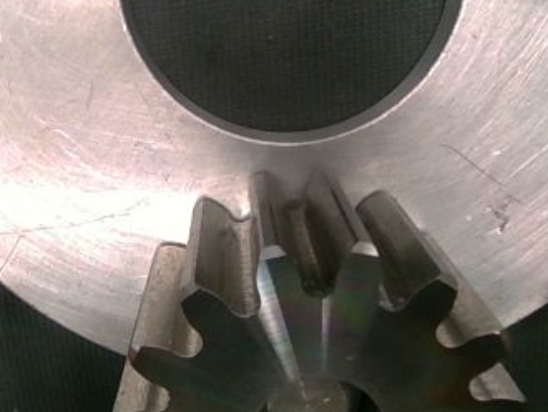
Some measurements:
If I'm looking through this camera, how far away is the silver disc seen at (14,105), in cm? 9.5 centimeters
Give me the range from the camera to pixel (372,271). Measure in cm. 7.6 centimeters
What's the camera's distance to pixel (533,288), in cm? 11.0 centimeters
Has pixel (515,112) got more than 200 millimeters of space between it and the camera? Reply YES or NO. NO
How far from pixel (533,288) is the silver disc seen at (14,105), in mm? 89 millimeters
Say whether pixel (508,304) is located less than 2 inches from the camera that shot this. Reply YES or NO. NO
